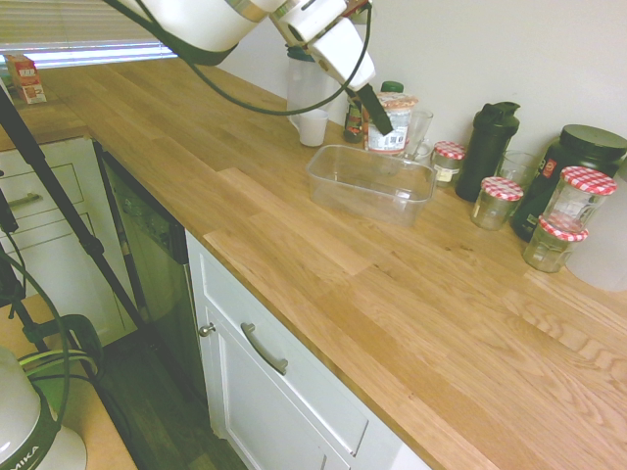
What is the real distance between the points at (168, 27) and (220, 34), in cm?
5.4
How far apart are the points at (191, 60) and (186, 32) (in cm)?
3.2
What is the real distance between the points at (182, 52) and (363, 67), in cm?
20.7
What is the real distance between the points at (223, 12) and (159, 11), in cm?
6.6
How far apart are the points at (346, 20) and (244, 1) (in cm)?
11.8
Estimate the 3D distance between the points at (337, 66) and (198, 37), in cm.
15.7
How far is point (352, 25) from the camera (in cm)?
43.6
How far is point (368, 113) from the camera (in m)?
0.54
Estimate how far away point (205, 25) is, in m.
0.41
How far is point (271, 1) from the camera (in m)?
0.40
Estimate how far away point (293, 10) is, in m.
0.46
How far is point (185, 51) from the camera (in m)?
0.43
